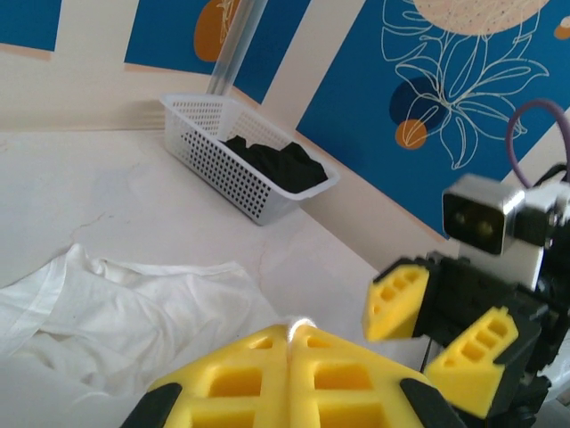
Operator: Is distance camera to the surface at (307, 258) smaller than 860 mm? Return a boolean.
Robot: True
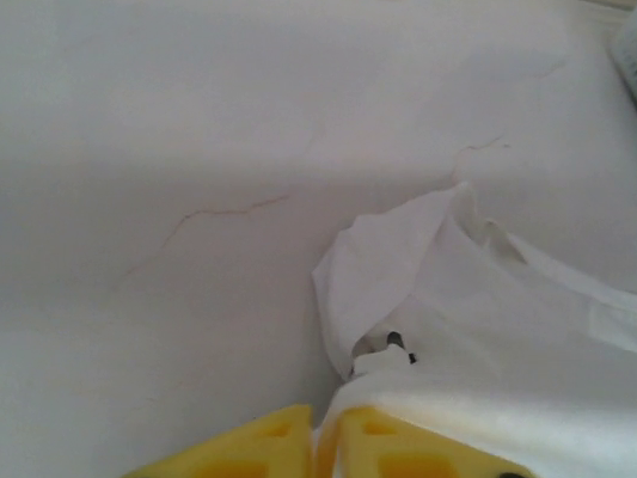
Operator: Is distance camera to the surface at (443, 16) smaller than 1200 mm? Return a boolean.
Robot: True
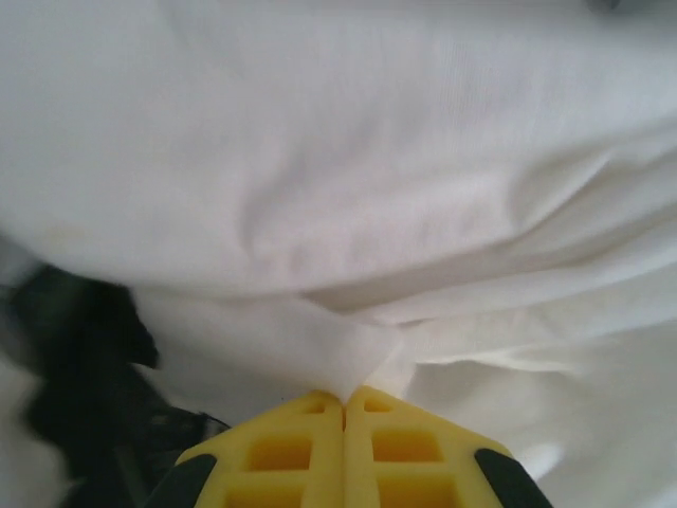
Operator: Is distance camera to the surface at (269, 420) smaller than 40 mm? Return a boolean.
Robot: False
